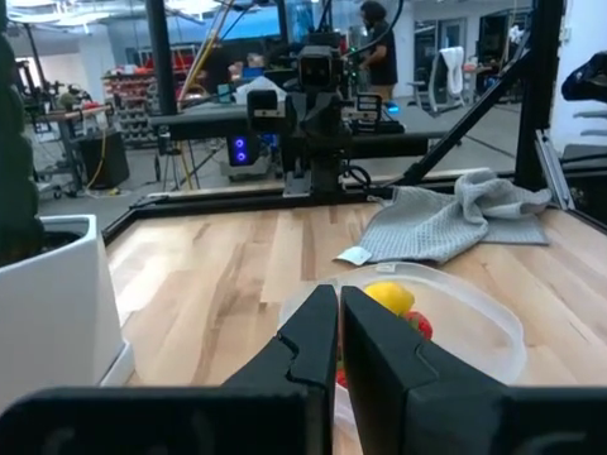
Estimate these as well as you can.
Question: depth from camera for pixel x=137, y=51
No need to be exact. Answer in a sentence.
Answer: In this image, the depth of pixel x=137, y=51 is roughly 180in.

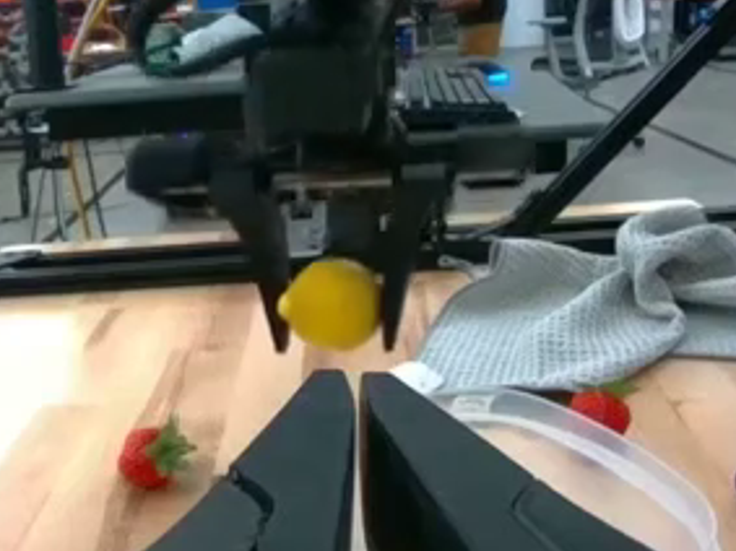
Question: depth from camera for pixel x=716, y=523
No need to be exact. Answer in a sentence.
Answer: In this image, the depth of pixel x=716, y=523 is roughly 15in.

